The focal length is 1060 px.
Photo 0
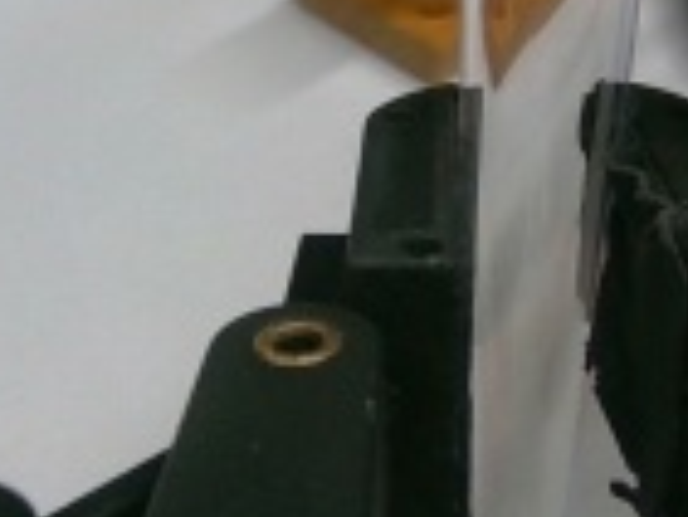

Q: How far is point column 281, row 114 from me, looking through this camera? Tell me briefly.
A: 31.6 cm.
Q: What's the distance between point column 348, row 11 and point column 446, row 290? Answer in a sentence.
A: It's about 27.0 cm.
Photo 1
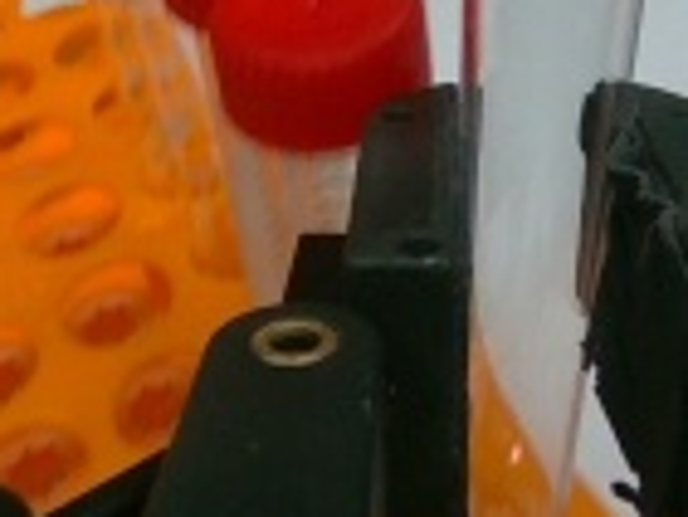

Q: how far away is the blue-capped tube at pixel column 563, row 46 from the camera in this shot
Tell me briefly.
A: Roughly 6.8 cm.
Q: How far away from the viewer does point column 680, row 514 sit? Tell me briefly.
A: 8.3 cm.
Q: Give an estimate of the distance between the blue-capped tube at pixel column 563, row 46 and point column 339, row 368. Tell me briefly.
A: 2.6 cm or so.
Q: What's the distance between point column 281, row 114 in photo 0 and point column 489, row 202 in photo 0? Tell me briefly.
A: 24.0 cm
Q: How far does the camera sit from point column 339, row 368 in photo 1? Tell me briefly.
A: Depth: 6.9 cm.
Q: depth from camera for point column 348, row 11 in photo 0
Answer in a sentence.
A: It's 33.3 cm away.
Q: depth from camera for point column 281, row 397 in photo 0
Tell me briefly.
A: 6.7 cm or so.
